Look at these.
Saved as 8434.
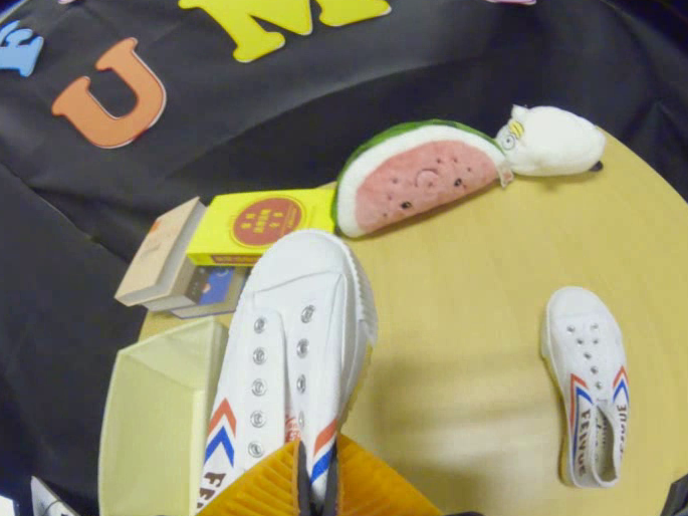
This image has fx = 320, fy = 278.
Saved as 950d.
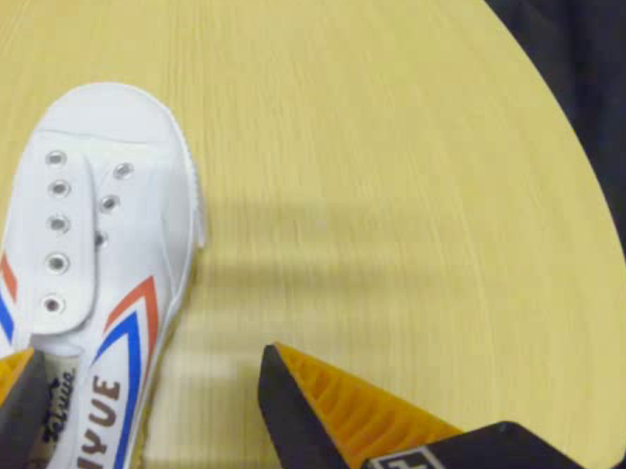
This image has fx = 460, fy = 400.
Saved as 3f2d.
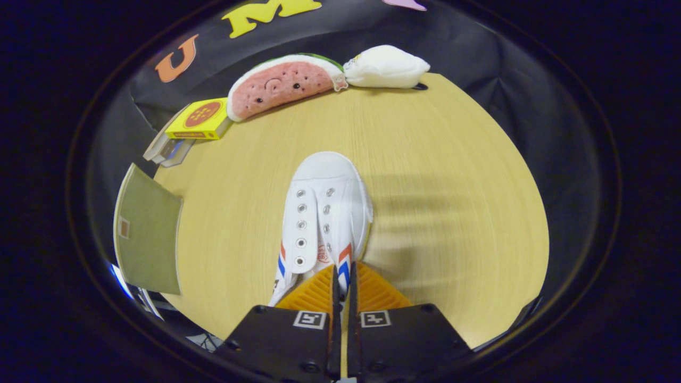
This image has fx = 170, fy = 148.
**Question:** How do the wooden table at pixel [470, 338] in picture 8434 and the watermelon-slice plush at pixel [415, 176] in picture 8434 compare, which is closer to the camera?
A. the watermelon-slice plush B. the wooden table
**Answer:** B

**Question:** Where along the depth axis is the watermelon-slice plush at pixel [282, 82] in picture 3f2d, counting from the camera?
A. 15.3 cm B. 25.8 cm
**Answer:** B

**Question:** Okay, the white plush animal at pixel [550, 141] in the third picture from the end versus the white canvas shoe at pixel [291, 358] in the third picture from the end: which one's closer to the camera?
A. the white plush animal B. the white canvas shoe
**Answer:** B

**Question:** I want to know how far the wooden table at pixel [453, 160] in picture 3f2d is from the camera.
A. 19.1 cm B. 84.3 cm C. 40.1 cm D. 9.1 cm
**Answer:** A

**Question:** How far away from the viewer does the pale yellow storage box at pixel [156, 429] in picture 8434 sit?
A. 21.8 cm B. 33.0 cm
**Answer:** B

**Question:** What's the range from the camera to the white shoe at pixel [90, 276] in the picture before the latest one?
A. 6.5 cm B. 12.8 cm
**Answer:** B

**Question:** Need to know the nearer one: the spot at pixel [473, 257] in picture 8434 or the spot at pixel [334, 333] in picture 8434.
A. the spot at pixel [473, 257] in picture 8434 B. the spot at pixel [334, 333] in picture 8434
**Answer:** B

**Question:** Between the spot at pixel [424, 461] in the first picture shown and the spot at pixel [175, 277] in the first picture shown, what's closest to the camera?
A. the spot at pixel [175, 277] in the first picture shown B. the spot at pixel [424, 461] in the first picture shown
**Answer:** B

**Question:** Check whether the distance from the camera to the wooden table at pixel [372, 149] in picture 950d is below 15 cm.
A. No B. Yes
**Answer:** A

